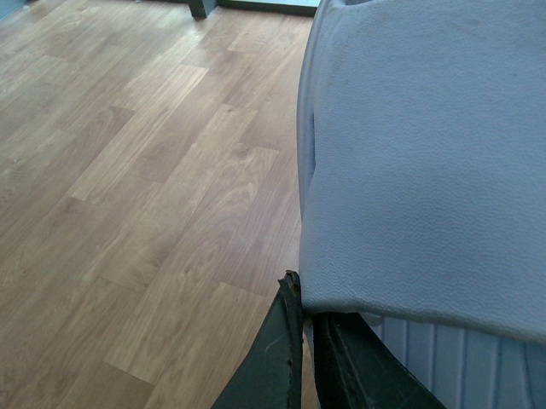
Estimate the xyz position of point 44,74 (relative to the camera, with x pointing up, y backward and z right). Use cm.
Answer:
(46.0, -115.3, -77.8)

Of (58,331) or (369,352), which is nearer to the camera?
(369,352)

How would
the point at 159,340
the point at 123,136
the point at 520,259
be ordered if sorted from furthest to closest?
the point at 123,136 > the point at 159,340 > the point at 520,259

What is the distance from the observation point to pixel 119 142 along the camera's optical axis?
893mm

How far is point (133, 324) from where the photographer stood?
0.605 metres

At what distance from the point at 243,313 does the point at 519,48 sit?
573mm

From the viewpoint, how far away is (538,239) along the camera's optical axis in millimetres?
62

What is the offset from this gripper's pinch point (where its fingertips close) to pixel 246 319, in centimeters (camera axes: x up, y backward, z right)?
(-17.1, -48.5, -5.3)

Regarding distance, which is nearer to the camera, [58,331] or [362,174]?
[362,174]

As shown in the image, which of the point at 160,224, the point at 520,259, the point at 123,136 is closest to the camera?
the point at 520,259

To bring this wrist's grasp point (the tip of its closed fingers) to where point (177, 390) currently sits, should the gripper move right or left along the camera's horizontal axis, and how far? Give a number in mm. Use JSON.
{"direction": "left", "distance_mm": 161}

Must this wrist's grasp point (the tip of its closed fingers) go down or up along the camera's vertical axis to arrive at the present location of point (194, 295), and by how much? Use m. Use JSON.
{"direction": "down", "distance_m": 0.137}

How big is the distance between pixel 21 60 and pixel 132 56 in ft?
1.448

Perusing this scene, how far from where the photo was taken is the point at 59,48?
1254 mm

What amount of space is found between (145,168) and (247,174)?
0.845 feet

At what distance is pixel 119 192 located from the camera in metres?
0.789

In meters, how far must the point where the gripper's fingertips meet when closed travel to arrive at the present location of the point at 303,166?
0.034

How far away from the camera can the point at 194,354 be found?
566 millimetres

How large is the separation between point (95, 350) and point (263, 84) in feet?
2.516

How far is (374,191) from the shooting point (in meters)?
0.075

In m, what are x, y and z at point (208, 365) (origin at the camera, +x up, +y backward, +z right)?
(-0.256, -0.555, -0.104)

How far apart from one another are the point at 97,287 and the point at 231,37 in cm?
91.8

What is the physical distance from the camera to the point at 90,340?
1.955 feet

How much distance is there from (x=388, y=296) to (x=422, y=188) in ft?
0.077

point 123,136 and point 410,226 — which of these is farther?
point 123,136

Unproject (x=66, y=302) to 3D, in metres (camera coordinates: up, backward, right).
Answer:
(-0.179, -0.642, -0.391)

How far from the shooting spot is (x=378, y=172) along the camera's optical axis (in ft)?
0.249
